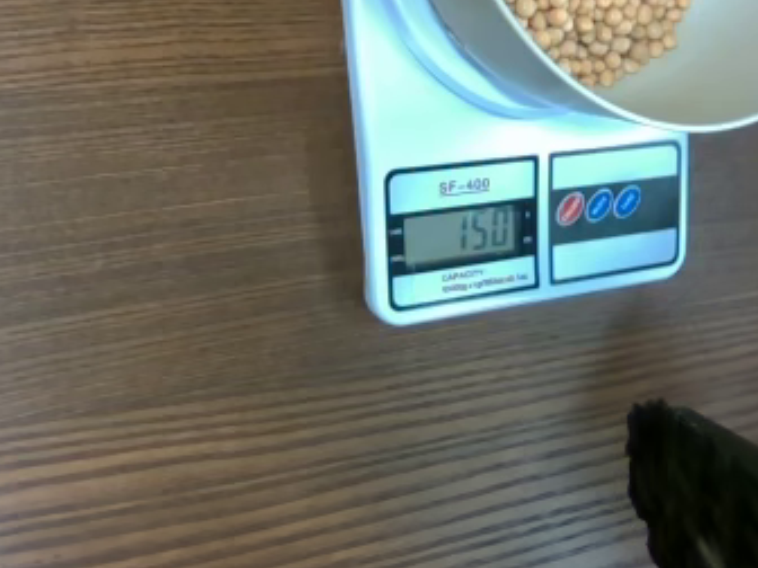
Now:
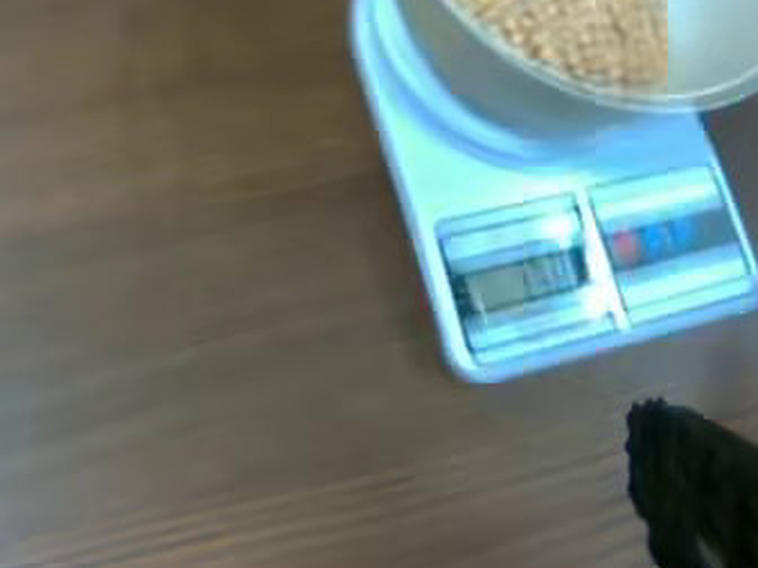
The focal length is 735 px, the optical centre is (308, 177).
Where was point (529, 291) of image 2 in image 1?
[463, 252]
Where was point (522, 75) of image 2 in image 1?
[532, 60]
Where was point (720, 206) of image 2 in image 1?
[674, 188]
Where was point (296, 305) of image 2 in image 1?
[219, 219]
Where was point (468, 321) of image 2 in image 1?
[396, 268]
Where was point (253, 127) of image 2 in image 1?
[203, 1]
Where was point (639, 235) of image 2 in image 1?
[588, 201]
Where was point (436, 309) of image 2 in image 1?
[366, 250]
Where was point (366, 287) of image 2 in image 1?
[298, 208]
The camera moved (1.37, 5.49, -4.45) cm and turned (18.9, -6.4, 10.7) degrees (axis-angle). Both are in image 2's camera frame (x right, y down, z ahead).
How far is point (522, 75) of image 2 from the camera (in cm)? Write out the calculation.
Match in image 1: (532, 60)
Lens distortion: small
With the camera's turn undone = (532, 60) rotated by (-18.9, 6.4, -10.7) degrees = (620, 254)
Disparity in y = 254 - 75 = 179 px
Pixels from centre = 254 - 177 = 77 px
Depth = (focal length × move down - pixels from centre × move ahead) / disparity = (735 × 5.49 - 77 × (-4.45)) / 179 = (4035.15 - (-342.65)) / 179 = 4377.8 / 179 = 24.5 cm
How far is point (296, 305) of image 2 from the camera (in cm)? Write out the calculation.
Match in image 1: (219, 219)
Lens distortion: small
With the camera's turn undone = (219, 219) rotated by (-18.9, 6.4, -10.7) degrees = (332, 484)
Disparity in y = 484 - 305 = 179 px
Pixels from centre = 484 - 177 = 307 px
Depth = (focal length × move down - pixels from centre × move ahead) / disparity = (735 × 5.49 - 307 × (-4.45)) / 179 = (4035.15 - (-1366.15)) / 179 = 5401.3 / 179 = 30.2 cm
